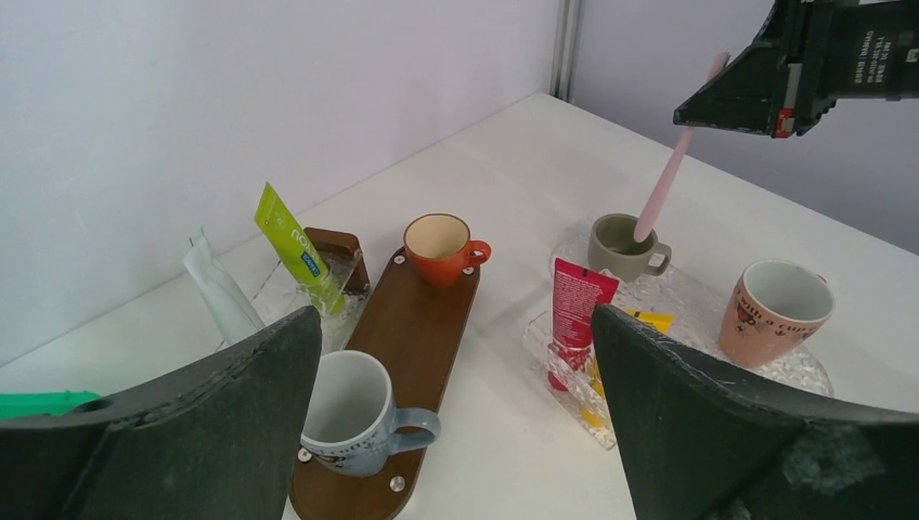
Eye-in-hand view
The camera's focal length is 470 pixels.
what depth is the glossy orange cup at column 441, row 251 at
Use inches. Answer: 18.3in
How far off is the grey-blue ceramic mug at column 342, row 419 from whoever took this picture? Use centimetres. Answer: 32.8cm
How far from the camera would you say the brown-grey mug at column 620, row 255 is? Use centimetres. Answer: 46.1cm
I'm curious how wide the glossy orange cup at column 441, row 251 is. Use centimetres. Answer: 6.5cm
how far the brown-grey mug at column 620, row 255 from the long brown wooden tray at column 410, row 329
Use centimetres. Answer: 21.9cm
